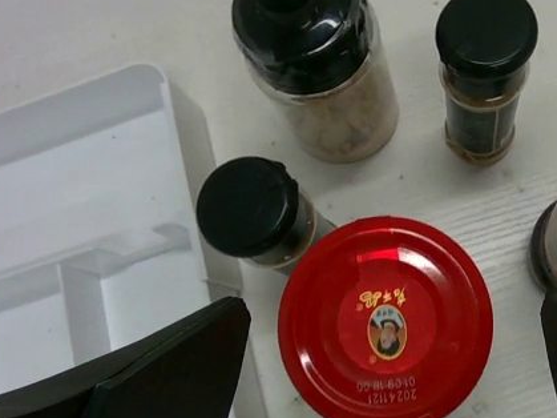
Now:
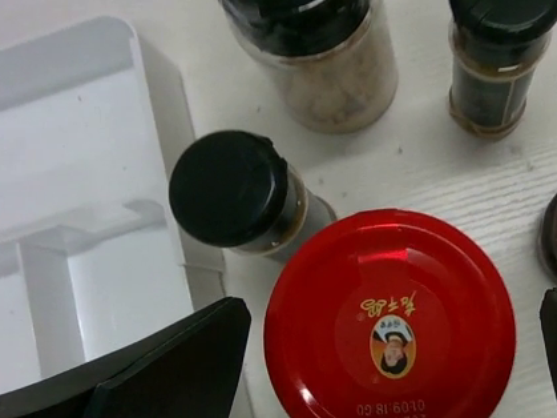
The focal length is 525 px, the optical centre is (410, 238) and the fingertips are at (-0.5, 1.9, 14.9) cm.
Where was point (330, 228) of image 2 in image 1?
[332, 234]
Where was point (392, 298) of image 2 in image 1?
[386, 291]
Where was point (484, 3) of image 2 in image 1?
[466, 43]
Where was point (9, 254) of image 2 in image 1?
[51, 276]
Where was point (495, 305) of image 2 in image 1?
[474, 295]
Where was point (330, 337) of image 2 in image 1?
[333, 325]
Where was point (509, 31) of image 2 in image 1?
[490, 66]
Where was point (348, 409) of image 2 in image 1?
[350, 386]
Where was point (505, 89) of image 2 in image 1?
[491, 118]
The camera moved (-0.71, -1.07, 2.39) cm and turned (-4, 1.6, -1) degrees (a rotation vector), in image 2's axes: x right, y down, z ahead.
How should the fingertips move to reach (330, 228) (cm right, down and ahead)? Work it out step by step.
Same point in image 1: (332, 234)
Lens distortion: small
With the camera's turn undone = (332, 234) rotated by (4, -1.6, 1) degrees = (317, 196)
Parallax in y = 196 - 228 = -32 px
Pixels from centre = 196 - 238 = -42 px
Depth = (focal length * move down - pixels from centre * move ahead) / parallax = (525 * (-1.07) - (-42) * 2.39) / (-32) = (-561.75 - (-100.38)) / (-32) = -461.37 / (-32) = 14.4 cm
Right of the camera = (x - centre x) * depth / focal length = (330 - 410) * 14.4 / 525 = -2.2 cm
Down from the camera = (y - centre y) * depth / focal length = (228 - 238) * 14.4 / 525 = -0.3 cm
Offset = (right, down, depth) - fingertips = (-2.2, -0.3, 14.4) - (-0.5, 1.9, 14.9) = (-1.7, -2.2, -0.5) cm
Between the fingers? no
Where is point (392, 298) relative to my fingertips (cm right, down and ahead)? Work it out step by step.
Same point in image 1: (386, 291)
Lens distortion: small
With the camera's turn undone = (386, 291) rotated by (4, -1.6, 1) degrees = (371, 254)
Parallax in y = 254 - 298 = -44 px
Pixels from centre = 254 - 238 = 16 px
Depth = (focal length * move down - pixels from centre * move ahead) / parallax = (525 * (-1.07) - 16 * 2.39) / (-44) = (-561.75 - 38.24) / (-44) = -599.99 / (-44) = 13.6 cm
Right of the camera = (x - centre x) * depth / focal length = (392 - 410) * 13.6 / 525 = -0.5 cm
Down from the camera = (y - centre y) * depth / focal length = (298 - 238) * 13.6 / 525 = 1.6 cm
Offset = (right, down, depth) - fingertips = (-0.5, 1.6, 13.6) - (-0.5, 1.9, 14.9) = (0.0, -0.3, -1.3) cm
Between the fingers? maybe
